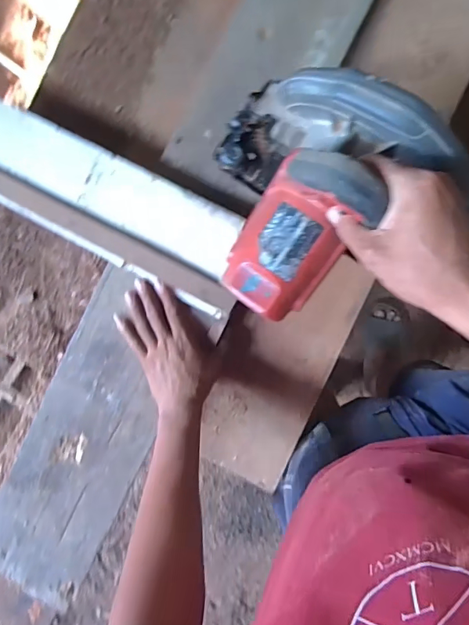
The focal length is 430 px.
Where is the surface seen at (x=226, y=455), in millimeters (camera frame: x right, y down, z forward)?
(-13, 218, 713)

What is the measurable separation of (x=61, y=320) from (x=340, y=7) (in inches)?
25.85

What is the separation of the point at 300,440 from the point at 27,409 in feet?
1.464

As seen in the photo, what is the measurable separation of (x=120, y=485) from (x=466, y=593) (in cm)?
54.7

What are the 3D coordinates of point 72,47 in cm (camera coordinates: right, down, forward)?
(-27.0, -44.2, 65.9)

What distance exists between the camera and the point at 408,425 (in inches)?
24.69

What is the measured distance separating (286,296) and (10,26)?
106.2 centimetres

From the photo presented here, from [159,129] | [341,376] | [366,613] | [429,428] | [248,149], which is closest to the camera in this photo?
[366,613]

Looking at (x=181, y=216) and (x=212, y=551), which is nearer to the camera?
(x=181, y=216)

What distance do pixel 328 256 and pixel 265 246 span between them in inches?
2.33

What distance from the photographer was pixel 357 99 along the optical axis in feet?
1.085

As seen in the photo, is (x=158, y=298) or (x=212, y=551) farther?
(x=212, y=551)

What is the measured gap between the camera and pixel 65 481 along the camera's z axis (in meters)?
0.703

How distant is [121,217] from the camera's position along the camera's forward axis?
628 mm

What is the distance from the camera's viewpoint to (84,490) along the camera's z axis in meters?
0.703

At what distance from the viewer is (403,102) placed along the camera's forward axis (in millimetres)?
314

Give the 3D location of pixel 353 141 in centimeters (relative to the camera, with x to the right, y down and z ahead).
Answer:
(10.7, -15.5, 37.0)

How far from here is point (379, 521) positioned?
0.331 m

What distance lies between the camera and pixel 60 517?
0.710 metres

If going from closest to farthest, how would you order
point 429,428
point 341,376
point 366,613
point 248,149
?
point 366,613, point 248,149, point 429,428, point 341,376

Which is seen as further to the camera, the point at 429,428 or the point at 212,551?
the point at 212,551

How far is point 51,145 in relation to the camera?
0.606m

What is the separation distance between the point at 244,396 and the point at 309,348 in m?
0.128
